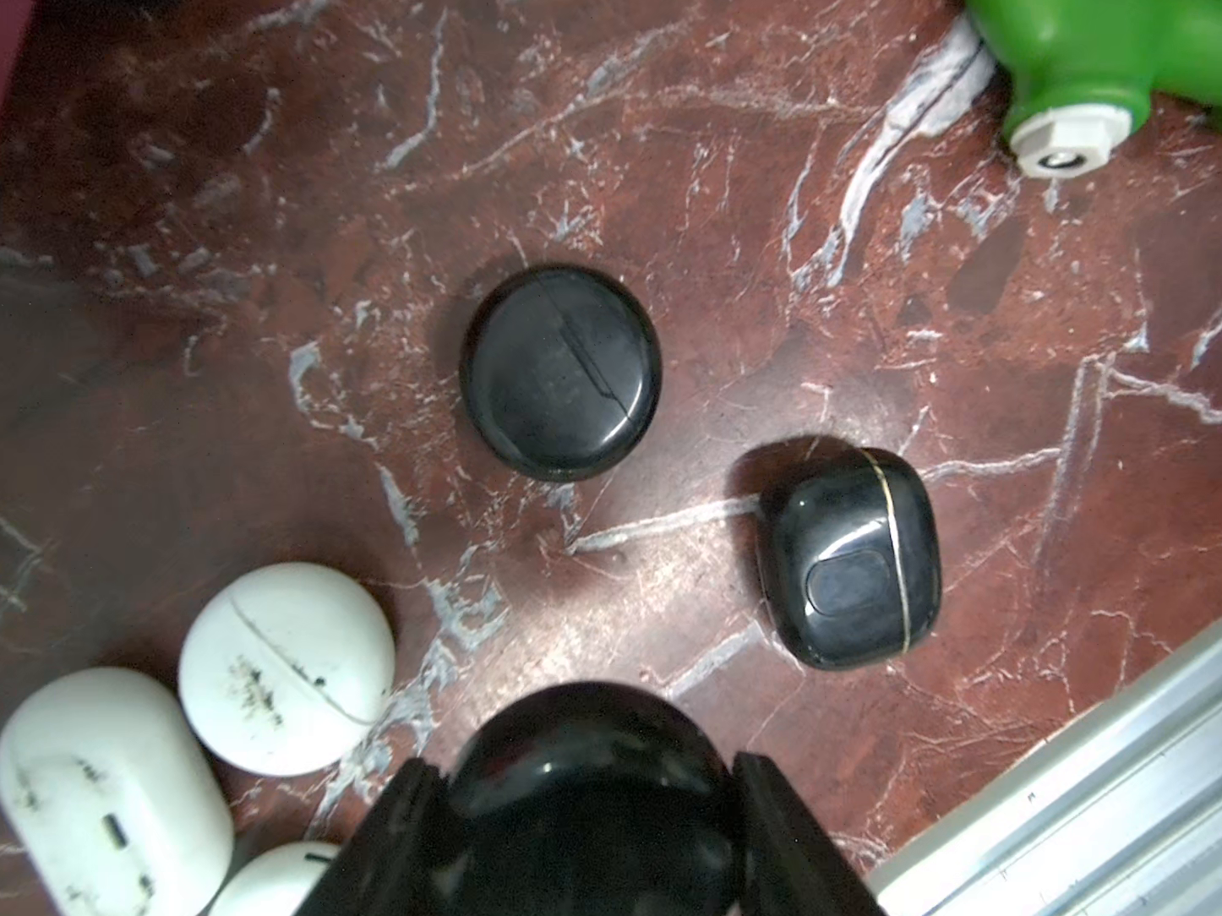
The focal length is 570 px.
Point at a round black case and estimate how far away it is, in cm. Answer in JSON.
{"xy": [562, 371], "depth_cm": 13.0}
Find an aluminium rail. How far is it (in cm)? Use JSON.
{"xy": [1180, 787], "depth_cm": 18.6}
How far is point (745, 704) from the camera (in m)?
0.170
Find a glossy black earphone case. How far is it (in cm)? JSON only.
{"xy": [586, 841], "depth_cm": 7.4}
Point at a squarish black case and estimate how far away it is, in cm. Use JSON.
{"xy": [850, 560], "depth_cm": 14.1}
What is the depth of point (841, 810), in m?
0.178
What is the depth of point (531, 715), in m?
0.082
